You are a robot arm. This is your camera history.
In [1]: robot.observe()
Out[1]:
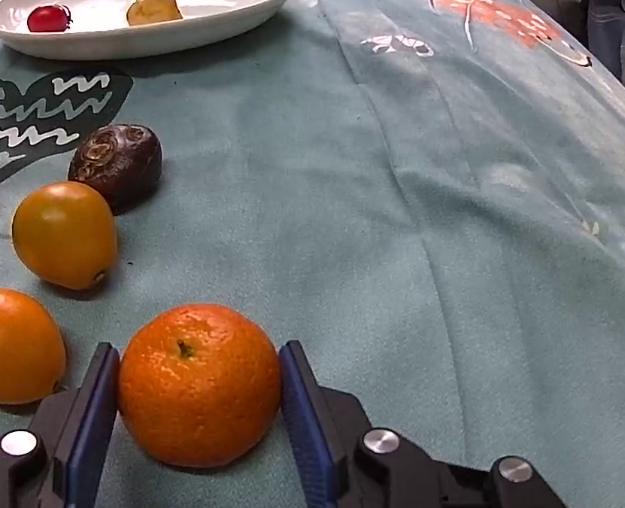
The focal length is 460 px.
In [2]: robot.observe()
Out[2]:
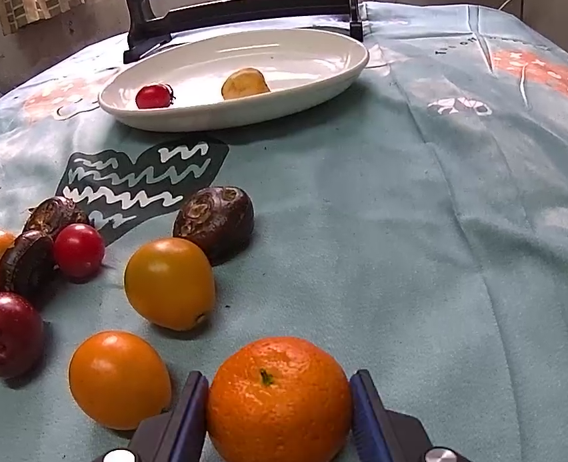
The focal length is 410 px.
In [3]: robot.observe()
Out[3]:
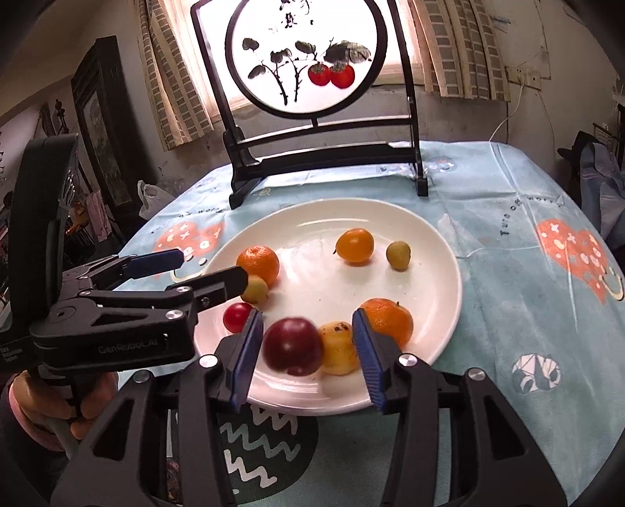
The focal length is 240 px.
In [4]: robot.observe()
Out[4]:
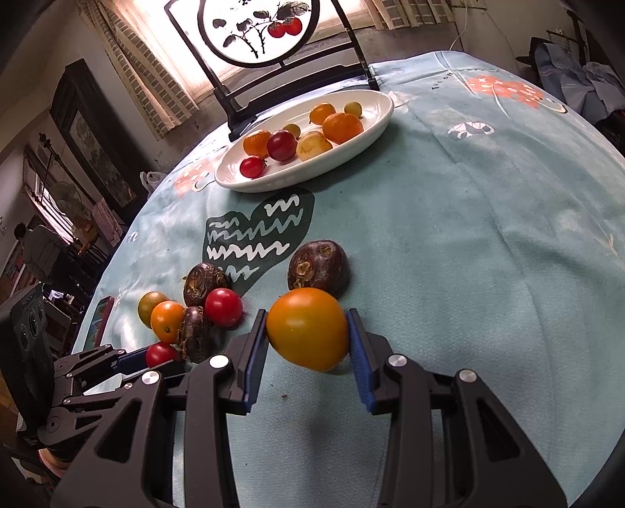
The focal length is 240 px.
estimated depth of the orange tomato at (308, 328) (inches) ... 3.9
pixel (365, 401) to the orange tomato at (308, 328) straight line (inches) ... 1.6
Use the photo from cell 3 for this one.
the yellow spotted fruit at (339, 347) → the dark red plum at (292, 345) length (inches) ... 1.5
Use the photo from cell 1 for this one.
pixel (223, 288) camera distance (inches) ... 6.3
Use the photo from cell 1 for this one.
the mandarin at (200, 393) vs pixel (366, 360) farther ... pixel (366, 360)
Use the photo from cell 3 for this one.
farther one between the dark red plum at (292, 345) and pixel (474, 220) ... pixel (474, 220)
